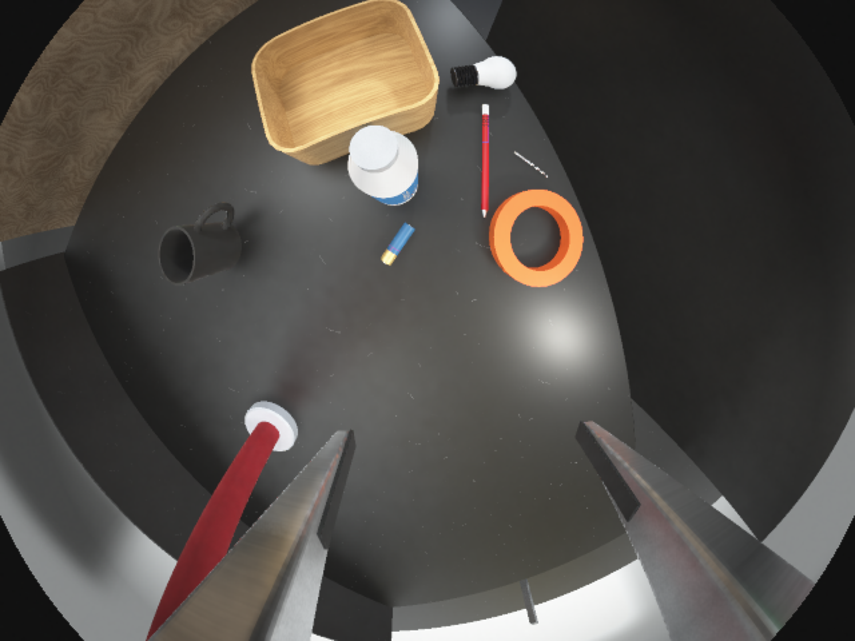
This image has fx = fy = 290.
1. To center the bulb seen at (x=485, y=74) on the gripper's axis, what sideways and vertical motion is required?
To aim the arm at the bulb seen at (x=485, y=74), jog it 5.2 cm to the right and 24.6 cm up.
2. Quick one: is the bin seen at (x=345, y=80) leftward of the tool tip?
Yes
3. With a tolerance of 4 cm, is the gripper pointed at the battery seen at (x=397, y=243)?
No
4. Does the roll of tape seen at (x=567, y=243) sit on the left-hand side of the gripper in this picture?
No
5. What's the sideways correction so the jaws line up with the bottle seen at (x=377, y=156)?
The left/right gap between the gripper fingers and the bottle seen at (x=377, y=156) measures 4.3 cm to the left.
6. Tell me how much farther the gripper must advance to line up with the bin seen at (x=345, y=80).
Looking down the gripper's axis, the fingertips are behind the bin seen at (x=345, y=80) by 26.1 cm.
